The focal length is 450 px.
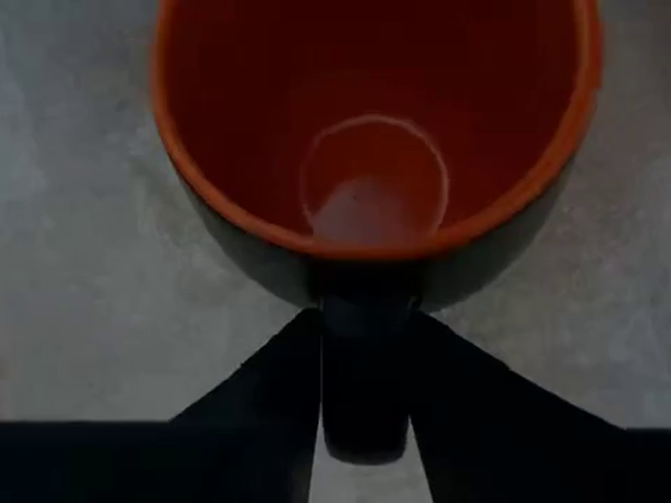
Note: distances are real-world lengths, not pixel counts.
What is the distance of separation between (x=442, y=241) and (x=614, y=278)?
146mm

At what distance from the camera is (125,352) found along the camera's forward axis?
20.0 centimetres

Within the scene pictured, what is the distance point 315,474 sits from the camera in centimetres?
18.7

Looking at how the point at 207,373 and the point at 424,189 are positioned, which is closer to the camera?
the point at 424,189

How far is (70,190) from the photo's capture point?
8.39 inches

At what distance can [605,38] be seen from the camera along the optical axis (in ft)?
0.672

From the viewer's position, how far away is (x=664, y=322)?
7.35 inches

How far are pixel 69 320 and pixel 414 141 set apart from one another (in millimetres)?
175

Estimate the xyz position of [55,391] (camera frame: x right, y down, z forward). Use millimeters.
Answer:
(-129, 65, 200)

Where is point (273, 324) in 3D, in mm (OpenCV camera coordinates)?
(-28, 32, 197)

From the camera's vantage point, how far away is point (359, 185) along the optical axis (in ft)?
0.442

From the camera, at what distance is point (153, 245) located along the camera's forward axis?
20.6 centimetres

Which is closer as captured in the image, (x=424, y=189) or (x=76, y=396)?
(x=424, y=189)

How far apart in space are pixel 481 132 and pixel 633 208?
0.112 metres

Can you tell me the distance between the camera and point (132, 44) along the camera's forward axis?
0.221 m

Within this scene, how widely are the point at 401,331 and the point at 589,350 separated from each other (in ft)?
0.448
